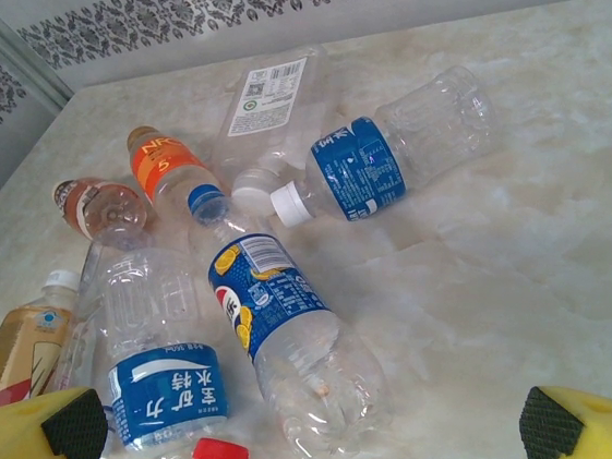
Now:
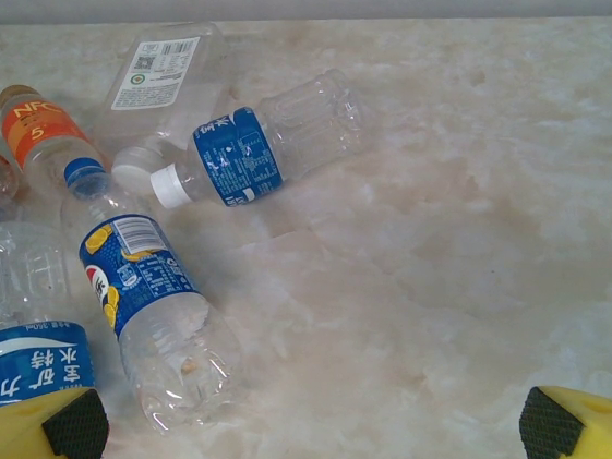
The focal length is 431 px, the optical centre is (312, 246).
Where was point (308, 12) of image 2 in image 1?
[409, 21]
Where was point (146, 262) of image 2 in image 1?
[276, 280]
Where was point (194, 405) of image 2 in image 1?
[339, 430]
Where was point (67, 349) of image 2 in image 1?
[202, 371]
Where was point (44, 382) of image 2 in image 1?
[184, 404]
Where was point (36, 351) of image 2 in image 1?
[175, 373]
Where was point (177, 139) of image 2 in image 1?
[292, 158]
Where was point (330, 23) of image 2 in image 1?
[434, 28]
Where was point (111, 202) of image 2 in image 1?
[231, 225]
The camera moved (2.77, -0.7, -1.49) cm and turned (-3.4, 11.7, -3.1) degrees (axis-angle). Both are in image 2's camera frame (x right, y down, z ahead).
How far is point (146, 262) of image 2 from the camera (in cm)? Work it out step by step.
In image 1: (276, 280)
Lens distortion: small
With the camera's turn undone = (276, 280) rotated by (3.4, -11.7, 3.1) degrees = (184, 251)
Shift in x = 184 - 146 = 38 px
Pixels from centre = 184 - 312 = -128 px
Depth = (focal length * move right - pixels from centre * move ahead) / shift = (431 * 2.77 - (-128) * (-1.49)) / 38 = (1193.87 - 190.72) / 38 = 1003.15 / 38 = 26.4 cm
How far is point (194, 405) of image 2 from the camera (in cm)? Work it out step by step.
In image 1: (339, 430)
Lens distortion: small
With the camera's turn undone = (339, 430) rotated by (3.4, -11.7, 3.1) degrees = (242, 401)
Shift in x = 242 - 194 = 48 px
Pixels from centre = 242 - 312 = -70 px
Depth = (focal length * move right - pixels from centre * move ahead) / shift = (431 * 2.77 - (-70) * (-1.49)) / 48 = (1193.87 - 104.3) / 48 = 1089.57 / 48 = 22.7 cm
